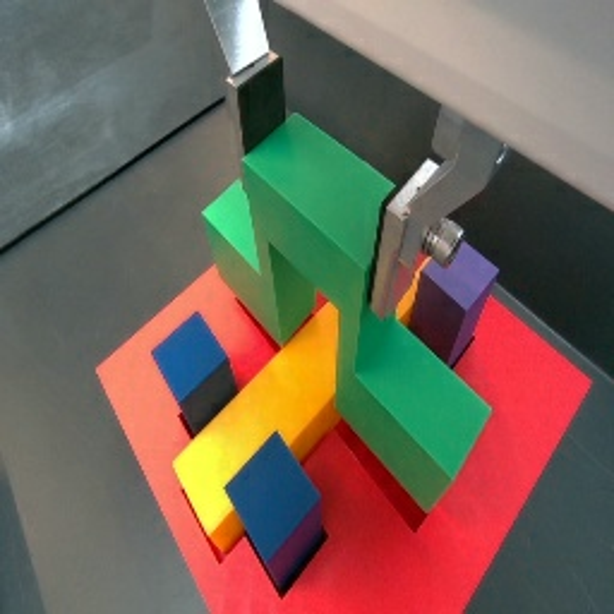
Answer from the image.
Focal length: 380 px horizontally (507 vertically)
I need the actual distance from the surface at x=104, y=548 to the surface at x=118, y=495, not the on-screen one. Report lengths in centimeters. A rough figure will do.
approximately 3 centimetres
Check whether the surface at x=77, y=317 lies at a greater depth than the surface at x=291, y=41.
no
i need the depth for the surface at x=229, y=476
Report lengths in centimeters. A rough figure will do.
approximately 19 centimetres
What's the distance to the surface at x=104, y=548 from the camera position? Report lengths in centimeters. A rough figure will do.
approximately 26 centimetres
